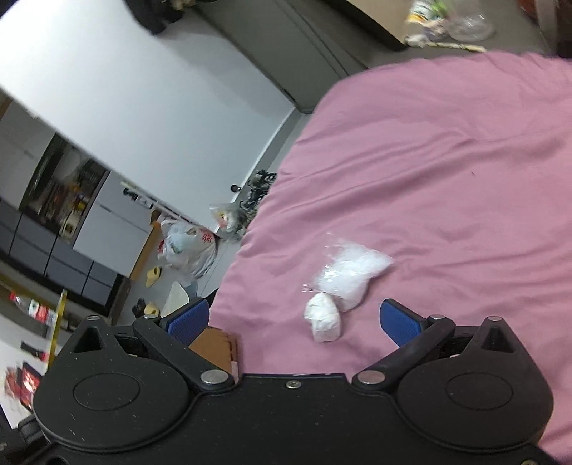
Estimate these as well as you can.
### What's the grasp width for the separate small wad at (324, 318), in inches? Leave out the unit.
1.3

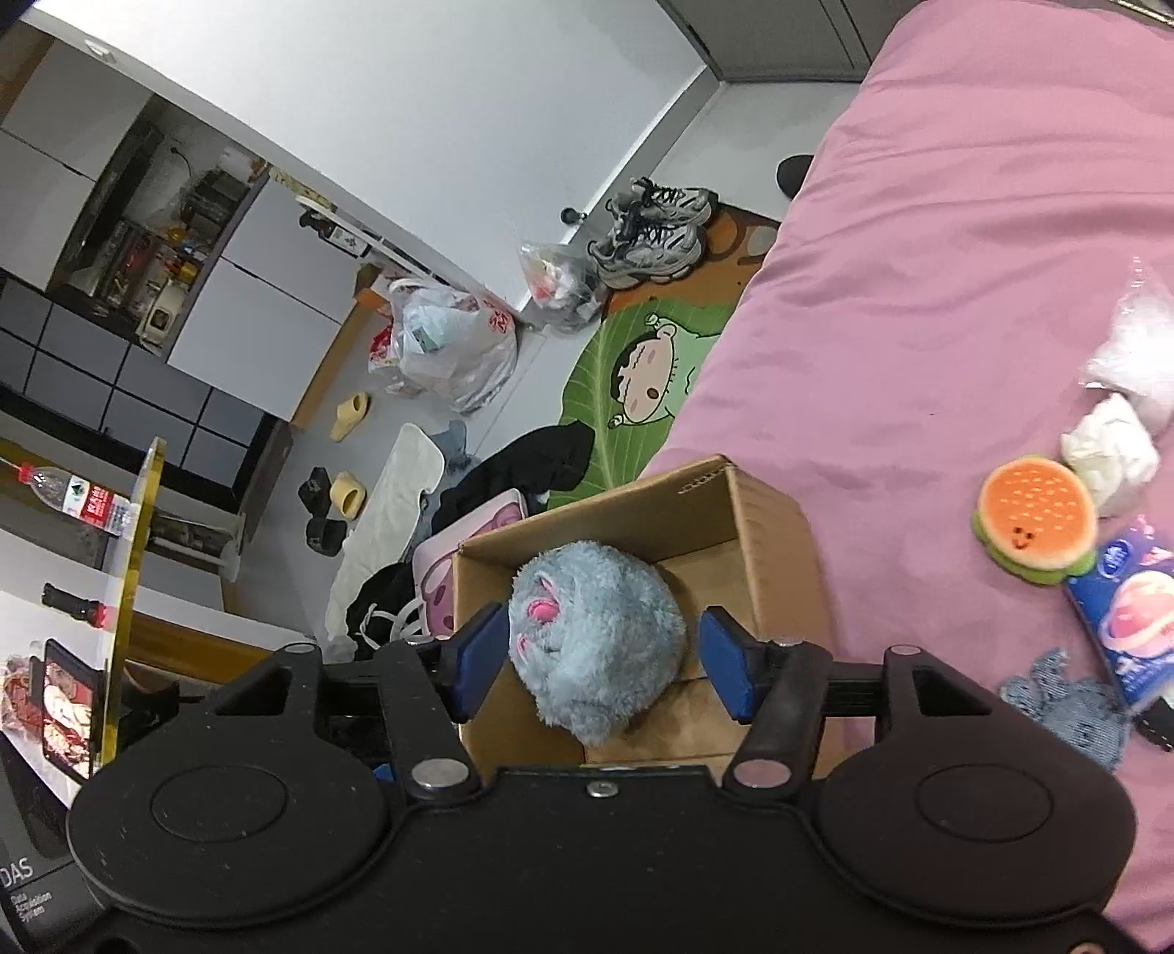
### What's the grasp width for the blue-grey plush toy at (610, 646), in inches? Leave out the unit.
3.3

